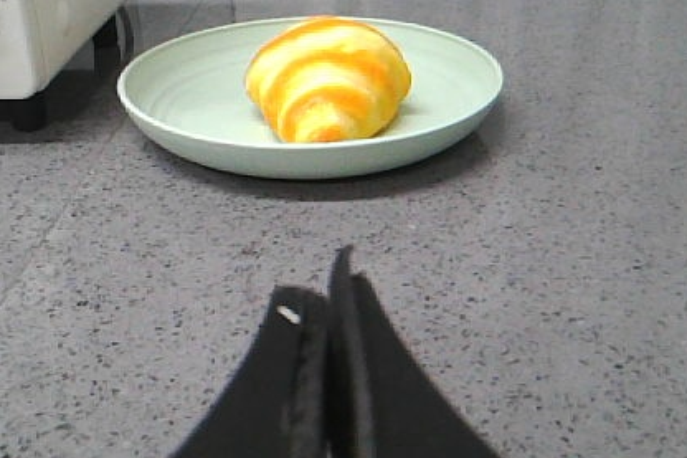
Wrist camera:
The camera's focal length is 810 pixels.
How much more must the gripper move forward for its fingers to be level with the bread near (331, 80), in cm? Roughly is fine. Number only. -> 26
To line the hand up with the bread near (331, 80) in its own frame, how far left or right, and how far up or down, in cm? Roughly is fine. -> right 1 / down 4
